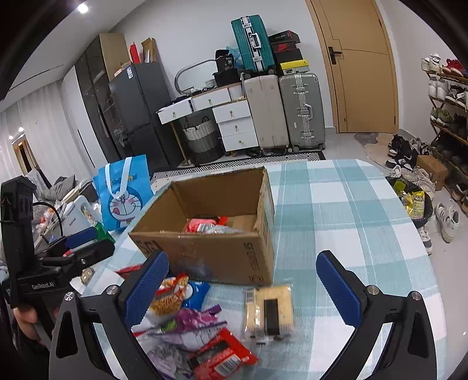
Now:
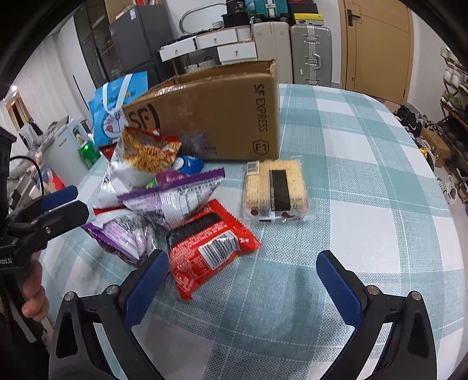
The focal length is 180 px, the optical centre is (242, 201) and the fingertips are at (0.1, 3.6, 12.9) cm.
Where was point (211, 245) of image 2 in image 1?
[222, 365]
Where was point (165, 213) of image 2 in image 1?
[187, 346]
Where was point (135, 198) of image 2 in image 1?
[162, 335]
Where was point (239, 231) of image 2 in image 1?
[241, 352]
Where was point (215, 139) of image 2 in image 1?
[216, 272]
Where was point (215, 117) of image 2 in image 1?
[213, 260]
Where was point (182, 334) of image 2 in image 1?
out of view
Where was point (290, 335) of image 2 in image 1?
out of view
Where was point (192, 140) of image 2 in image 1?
[196, 268]
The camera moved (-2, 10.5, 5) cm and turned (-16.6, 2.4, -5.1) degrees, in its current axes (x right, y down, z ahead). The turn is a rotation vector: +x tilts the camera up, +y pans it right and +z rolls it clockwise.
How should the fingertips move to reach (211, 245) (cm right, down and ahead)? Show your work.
In image 1: (222, 365)
Lens distortion: too large to triangulate
Depth ≈ 14.0 cm
Right of the camera = (x - centre x) × depth / focal length = (211 - 242) × 14.0 / 180 = -2.4 cm
Down from the camera = (y - centre y) × depth / focal length = (245 - 201) × 14.0 / 180 = 3.4 cm
From the fingertips = (right, down, depth) - fingertips = (-2.4, 3.4, 14.0) - (0.1, 3.6, 12.9) = (-2.5, -0.2, 1.1) cm
If I closed now, would that point be between the fingertips? maybe
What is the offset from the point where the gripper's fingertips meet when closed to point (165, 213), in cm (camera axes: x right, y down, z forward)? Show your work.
In image 1: (187, 346)
Lens distortion: too large to triangulate
Depth ≈ 14.7 cm
Right of the camera ≈ -6.7 cm
Down from the camera ≈ 1.0 cm
From the fingertips = (right, down, depth) - fingertips = (-6.7, 1.0, 14.7) - (0.1, 3.6, 12.9) = (-6.8, -2.6, 1.8) cm
If I closed now, would that point be between the fingertips? no
